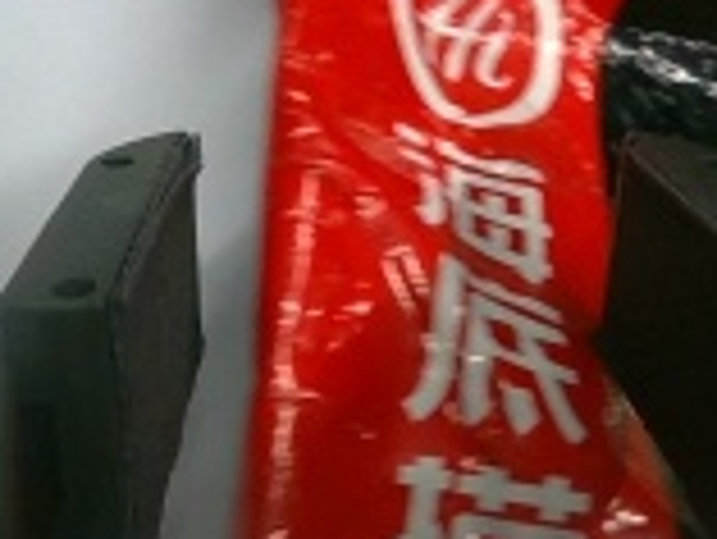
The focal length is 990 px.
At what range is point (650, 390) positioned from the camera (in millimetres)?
91

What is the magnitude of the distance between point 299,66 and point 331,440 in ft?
0.13

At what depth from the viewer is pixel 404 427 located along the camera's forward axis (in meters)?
0.09

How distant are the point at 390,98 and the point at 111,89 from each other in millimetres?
40

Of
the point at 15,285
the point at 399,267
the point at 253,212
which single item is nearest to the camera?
the point at 15,285

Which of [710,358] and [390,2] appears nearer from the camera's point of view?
[710,358]

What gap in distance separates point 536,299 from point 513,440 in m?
0.01

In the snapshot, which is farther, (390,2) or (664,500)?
(390,2)

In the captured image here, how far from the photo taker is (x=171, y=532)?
114mm

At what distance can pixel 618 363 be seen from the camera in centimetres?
9.5

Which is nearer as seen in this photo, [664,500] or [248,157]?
[664,500]

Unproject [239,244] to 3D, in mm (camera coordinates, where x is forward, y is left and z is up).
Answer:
(126, 15, 3)

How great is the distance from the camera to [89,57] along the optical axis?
12.7cm

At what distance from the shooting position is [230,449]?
118mm

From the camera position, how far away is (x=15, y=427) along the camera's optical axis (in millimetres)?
77

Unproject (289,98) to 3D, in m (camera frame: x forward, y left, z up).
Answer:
(0.103, 0.007, 0.018)

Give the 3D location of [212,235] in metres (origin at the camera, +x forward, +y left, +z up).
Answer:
(0.126, 0.019, 0.004)

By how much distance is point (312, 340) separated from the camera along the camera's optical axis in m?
0.09

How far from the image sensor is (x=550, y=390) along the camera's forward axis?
0.10 m

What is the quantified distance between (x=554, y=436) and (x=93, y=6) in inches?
3.18

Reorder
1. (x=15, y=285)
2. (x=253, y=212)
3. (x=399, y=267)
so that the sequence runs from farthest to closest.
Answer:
(x=253, y=212), (x=399, y=267), (x=15, y=285)

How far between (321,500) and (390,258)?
0.03 metres
